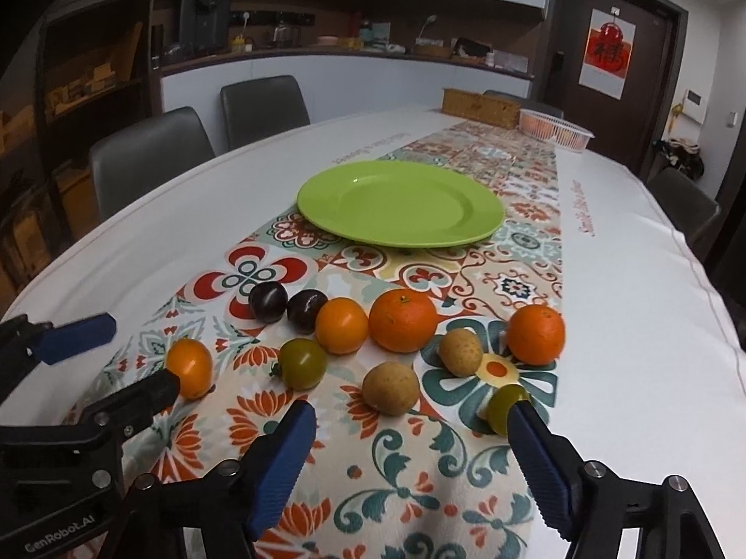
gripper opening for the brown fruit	3 cm
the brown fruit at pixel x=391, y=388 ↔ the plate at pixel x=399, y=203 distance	24 cm
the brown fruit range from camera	15 cm
